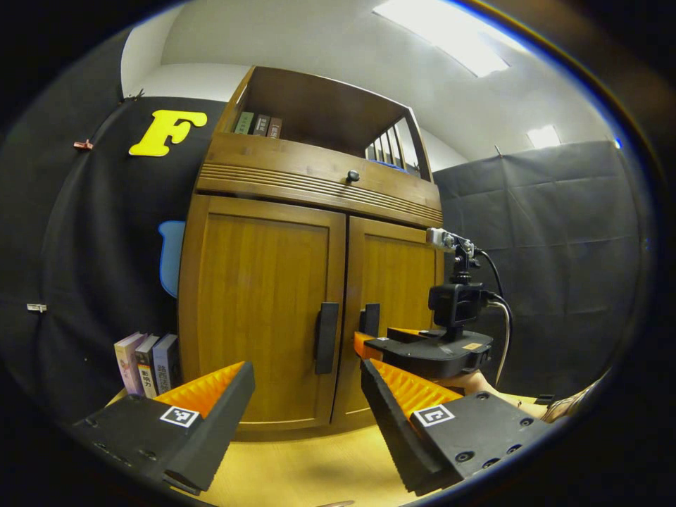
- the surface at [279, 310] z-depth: 0.357 m
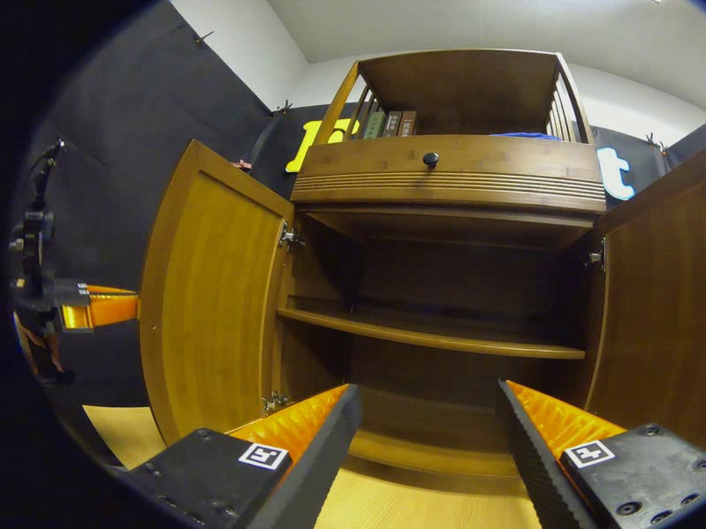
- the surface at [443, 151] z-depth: 0.434 m
